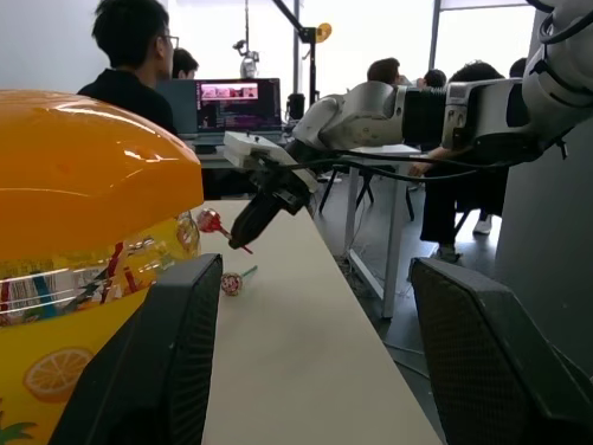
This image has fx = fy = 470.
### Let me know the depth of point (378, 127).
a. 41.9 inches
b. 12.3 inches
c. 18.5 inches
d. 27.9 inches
c

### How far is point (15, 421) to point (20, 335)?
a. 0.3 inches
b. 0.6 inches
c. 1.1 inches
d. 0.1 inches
c

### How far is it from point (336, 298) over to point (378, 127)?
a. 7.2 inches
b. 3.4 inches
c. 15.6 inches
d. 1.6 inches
a

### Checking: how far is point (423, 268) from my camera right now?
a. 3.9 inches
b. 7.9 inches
a

